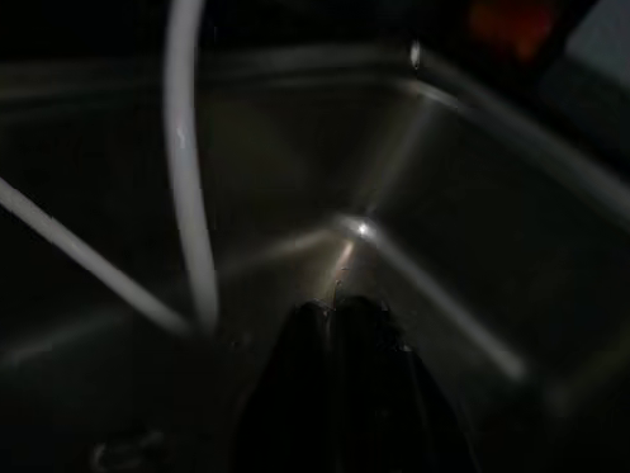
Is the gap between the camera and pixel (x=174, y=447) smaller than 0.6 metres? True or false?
True.

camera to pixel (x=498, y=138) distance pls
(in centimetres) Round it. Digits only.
49

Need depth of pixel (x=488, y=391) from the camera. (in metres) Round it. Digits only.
0.50

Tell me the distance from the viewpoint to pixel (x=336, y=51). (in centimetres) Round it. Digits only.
45

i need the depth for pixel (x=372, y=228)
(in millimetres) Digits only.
571

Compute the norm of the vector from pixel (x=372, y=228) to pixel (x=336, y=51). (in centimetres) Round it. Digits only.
20

